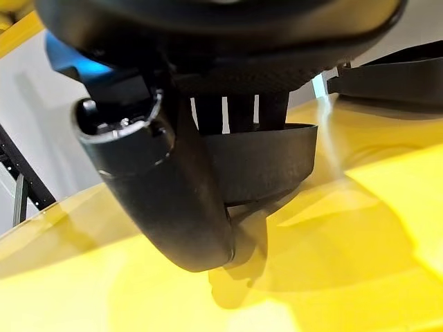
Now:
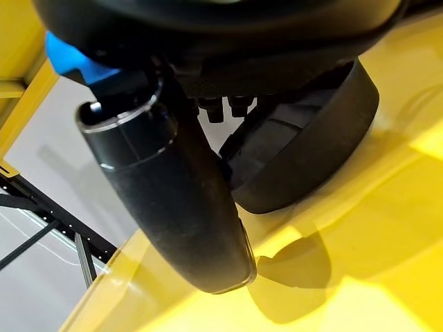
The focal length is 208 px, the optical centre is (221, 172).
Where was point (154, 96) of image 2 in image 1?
on the gripper
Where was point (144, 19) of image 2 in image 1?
on the gripper
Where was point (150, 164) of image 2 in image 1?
on the gripper
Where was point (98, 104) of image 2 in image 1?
on the gripper
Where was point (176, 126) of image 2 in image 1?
on the gripper
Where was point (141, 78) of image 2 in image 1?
on the gripper
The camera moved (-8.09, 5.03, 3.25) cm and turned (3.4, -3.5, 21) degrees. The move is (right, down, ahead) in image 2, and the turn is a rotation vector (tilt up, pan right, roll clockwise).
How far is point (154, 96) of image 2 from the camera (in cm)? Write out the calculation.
Same point in image 1: it moves with the camera, so can't triangulate
Depth ~ 4.8 cm
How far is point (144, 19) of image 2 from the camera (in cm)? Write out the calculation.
Same point in image 1: it moves with the camera, so can't triangulate
Depth ~ 3.8 cm
